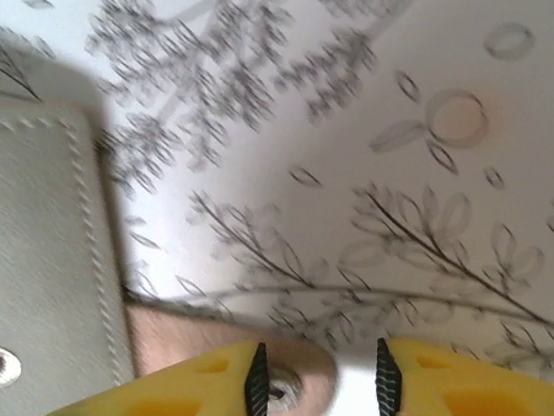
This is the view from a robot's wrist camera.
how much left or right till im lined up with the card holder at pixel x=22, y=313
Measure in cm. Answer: Just about 6.1 centimetres to the left.
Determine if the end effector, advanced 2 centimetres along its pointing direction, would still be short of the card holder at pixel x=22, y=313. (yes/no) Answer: No
